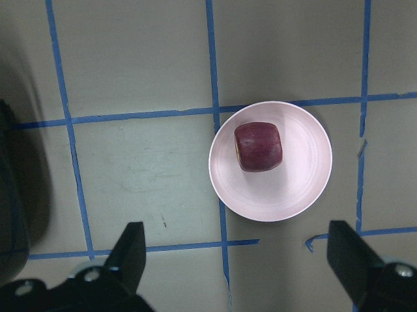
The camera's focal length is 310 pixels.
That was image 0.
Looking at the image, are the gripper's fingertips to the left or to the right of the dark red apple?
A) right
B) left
B)
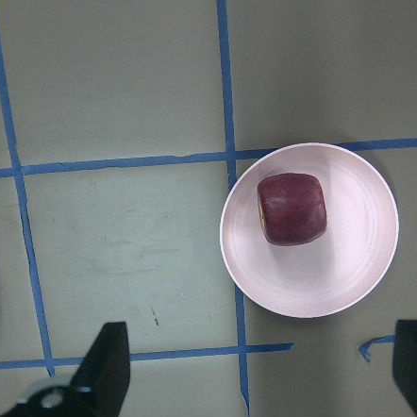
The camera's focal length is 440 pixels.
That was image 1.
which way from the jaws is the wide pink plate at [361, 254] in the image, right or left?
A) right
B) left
A)
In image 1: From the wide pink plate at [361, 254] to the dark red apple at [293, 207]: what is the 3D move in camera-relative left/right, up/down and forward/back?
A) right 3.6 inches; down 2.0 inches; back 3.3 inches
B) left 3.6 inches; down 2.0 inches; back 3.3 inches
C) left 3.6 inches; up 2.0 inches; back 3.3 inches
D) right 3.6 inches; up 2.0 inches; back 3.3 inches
C)
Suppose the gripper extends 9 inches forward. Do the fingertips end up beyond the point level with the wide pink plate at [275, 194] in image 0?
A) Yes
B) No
B)
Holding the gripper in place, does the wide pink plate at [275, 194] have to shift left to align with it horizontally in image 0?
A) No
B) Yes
B)
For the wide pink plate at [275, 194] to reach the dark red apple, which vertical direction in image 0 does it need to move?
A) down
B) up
B)
